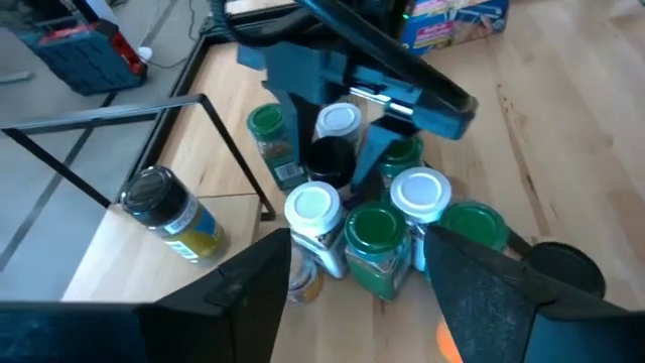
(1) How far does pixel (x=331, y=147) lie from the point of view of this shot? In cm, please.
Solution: 28.4
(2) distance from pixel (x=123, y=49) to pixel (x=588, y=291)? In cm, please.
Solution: 252.6
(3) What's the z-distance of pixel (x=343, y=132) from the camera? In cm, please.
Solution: 29.8
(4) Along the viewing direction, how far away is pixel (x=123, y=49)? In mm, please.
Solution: 2055
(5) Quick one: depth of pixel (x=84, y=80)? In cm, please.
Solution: 217.2
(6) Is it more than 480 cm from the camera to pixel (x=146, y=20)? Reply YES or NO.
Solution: NO.
